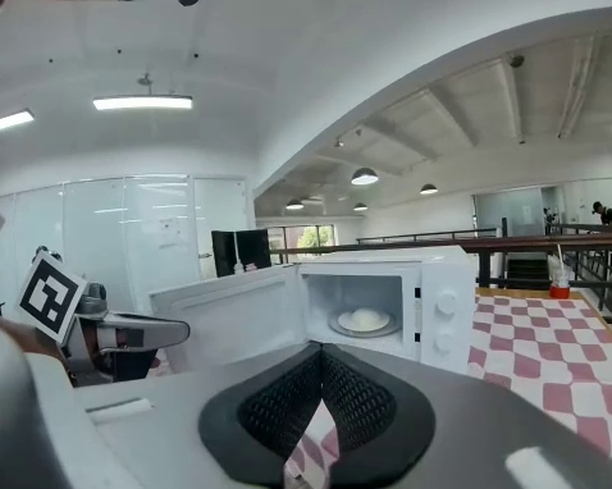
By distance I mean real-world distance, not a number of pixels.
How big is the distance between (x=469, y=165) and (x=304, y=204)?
4.743 meters

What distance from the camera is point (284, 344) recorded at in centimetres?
51.0

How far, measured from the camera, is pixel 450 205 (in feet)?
14.635

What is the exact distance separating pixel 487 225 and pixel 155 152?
24.396 ft

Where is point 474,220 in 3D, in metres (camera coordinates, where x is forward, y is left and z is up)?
(3.904, -4.278, 0.621)

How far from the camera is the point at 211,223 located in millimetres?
3222

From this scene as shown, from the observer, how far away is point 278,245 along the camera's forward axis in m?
5.393

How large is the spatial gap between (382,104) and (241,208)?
2.841 meters

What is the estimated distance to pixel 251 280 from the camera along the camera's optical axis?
0.457 meters

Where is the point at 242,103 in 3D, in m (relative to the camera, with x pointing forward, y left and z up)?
(2.848, 1.124, 2.412)

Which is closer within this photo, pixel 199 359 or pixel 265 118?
pixel 199 359

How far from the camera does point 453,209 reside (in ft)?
14.390

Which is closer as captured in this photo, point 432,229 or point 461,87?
point 461,87

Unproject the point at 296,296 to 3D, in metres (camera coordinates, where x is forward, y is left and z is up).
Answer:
(0.548, 0.029, -0.149)

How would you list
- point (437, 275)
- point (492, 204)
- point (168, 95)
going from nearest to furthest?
1. point (437, 275)
2. point (168, 95)
3. point (492, 204)

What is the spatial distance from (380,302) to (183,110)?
4.033 meters

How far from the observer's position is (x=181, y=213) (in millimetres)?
2953

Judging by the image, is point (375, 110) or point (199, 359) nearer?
point (199, 359)

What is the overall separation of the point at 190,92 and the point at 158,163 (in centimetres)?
124.2

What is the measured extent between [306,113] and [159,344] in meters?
2.528

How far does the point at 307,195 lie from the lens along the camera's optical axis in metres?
5.623

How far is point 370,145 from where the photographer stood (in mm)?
4135

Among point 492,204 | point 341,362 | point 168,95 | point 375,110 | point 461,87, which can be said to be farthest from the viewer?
point 492,204
